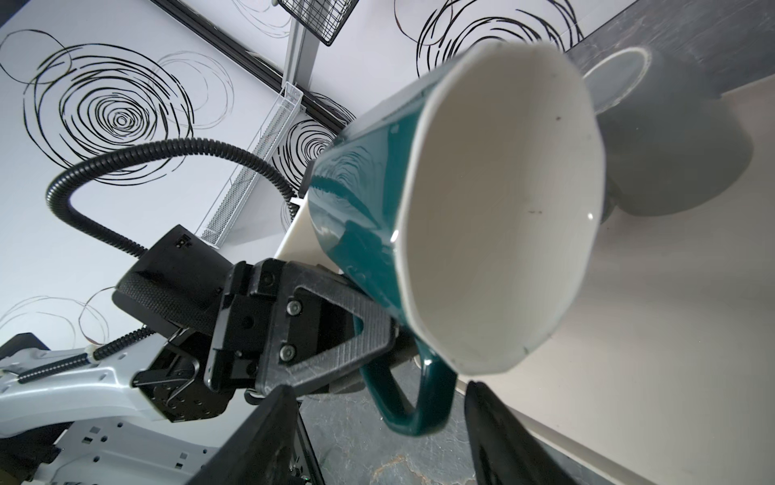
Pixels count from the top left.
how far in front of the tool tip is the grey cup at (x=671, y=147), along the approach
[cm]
12.3 cm

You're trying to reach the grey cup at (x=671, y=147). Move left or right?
right

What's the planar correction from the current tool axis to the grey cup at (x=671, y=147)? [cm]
right 19.0 cm and up 6.0 cm

